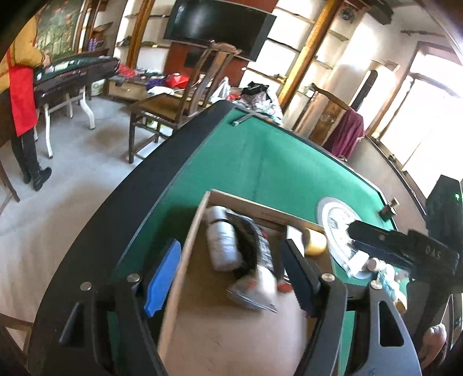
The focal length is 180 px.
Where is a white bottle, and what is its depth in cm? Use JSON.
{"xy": [225, 256], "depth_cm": 18.1}
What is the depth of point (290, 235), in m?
0.238
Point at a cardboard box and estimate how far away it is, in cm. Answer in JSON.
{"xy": [209, 334], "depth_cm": 14.2}
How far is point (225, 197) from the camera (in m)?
0.238
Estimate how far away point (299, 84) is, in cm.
170.6
